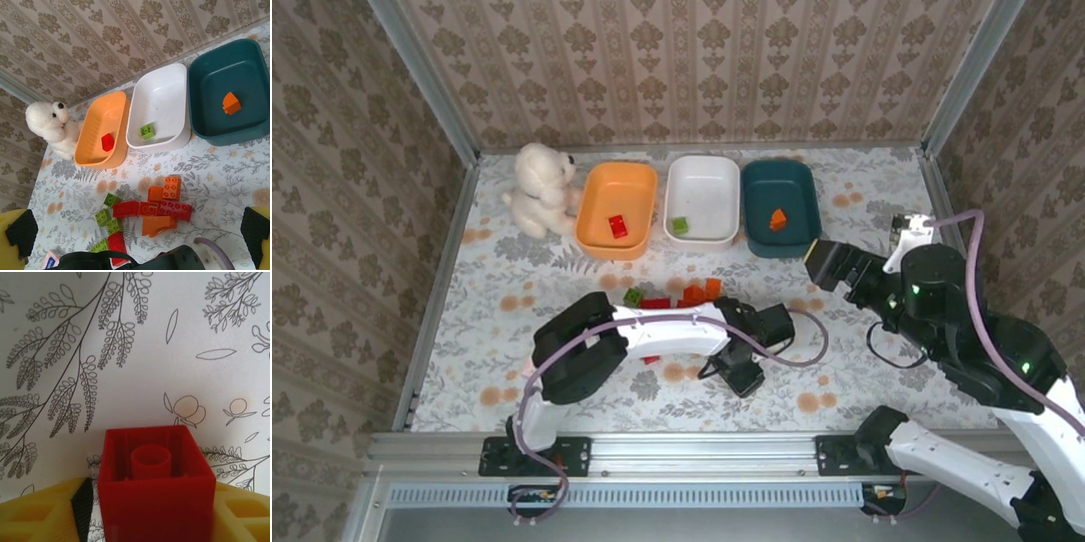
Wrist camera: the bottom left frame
The distance from the camera to the lone red brick located at <156, 491> is 2.3 inches.
Of the point at <126, 382> and the point at <101, 481>, the one farther from the camera is the point at <126, 382>.
The distance of the lone red brick located at <156, 491> from the point at <145, 451> is about 0.7 inches.
Going straight from the point at <36, 501> to the point at <164, 450> covers 1.8 inches.
A straight line from the point at <126, 382> to the point at <262, 398> would be 2.1 inches long.
From where the picture was taken, the point at <148, 330> is about 2.9 inches away.
